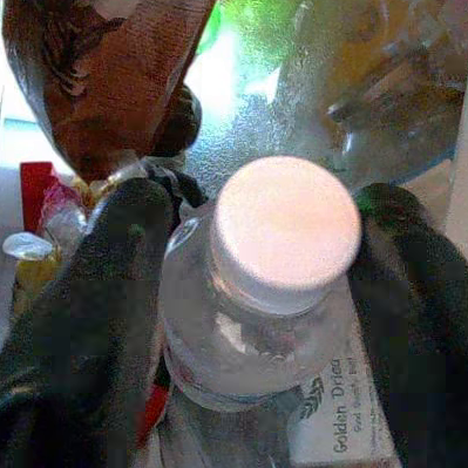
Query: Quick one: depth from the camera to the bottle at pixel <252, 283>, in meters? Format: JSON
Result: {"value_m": 0.086}
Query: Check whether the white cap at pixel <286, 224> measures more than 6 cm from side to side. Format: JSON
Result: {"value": false}
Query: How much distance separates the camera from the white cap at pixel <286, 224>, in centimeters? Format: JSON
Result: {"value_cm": 8.8}
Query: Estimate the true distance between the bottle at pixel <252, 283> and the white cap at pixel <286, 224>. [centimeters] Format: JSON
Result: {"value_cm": 1.2}
